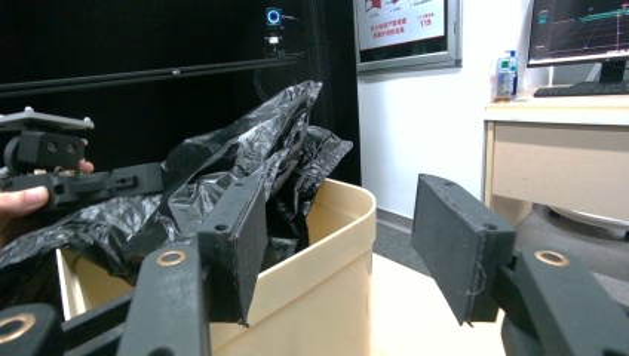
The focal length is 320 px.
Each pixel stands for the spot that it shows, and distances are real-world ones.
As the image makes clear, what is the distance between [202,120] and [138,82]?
305 mm

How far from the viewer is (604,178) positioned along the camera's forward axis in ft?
3.851

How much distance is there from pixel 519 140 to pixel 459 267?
1530mm

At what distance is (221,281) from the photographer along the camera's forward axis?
0.072 m

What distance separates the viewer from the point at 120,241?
0.602 feet

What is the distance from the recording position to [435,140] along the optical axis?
1.634 metres

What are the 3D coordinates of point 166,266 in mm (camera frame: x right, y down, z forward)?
(-29, 18, 64)

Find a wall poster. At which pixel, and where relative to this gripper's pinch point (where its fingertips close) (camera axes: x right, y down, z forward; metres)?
[408, 22], offset (0.444, -0.744, 1.416)

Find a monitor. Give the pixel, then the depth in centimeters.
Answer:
[582, 28], 138.9 centimeters

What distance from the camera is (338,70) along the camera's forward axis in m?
1.619

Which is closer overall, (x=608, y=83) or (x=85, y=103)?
(x=85, y=103)

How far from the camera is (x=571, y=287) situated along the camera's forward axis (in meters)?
0.057

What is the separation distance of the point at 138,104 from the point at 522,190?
1.664 metres

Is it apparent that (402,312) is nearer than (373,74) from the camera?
Yes

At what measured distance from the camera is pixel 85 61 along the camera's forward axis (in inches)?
45.03

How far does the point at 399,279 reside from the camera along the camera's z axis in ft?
1.928

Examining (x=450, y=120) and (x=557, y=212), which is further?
(x=557, y=212)

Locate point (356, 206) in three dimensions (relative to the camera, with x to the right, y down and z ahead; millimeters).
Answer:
(31, 21, 230)

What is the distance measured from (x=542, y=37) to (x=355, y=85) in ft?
2.921
